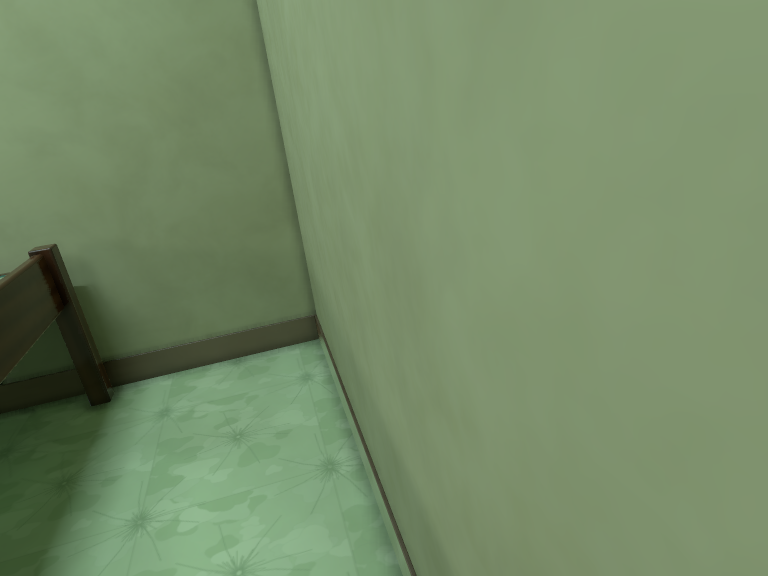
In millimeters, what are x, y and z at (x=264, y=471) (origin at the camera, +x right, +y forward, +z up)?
(-268, 1115, -412)

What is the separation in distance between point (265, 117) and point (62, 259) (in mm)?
676

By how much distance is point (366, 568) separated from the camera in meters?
0.86

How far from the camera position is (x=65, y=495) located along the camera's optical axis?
1121mm

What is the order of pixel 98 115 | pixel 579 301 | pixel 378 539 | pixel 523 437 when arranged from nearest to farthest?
pixel 579 301 → pixel 523 437 → pixel 378 539 → pixel 98 115

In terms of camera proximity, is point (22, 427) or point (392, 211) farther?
point (22, 427)

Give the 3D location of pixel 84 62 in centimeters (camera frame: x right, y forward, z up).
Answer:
(-75.9, 125.7, 57.1)

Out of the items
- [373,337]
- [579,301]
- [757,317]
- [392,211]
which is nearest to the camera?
[757,317]

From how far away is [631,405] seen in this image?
17.3 cm

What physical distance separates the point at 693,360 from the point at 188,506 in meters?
1.12

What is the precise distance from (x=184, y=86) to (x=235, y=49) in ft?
0.56

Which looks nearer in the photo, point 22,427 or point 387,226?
point 387,226

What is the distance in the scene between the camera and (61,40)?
1.23 m

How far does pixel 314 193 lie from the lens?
38.09 inches

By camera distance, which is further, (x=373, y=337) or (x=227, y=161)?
(x=227, y=161)

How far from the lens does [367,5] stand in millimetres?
371

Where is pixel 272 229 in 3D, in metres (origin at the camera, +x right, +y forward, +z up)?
(-0.343, 1.526, 0.180)

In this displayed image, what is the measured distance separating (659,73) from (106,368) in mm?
1698

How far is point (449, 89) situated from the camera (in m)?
0.26

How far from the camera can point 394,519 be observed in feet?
2.74

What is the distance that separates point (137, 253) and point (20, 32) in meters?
0.59

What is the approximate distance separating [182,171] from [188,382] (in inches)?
24.84

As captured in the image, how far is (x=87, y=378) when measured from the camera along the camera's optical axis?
142.6 cm
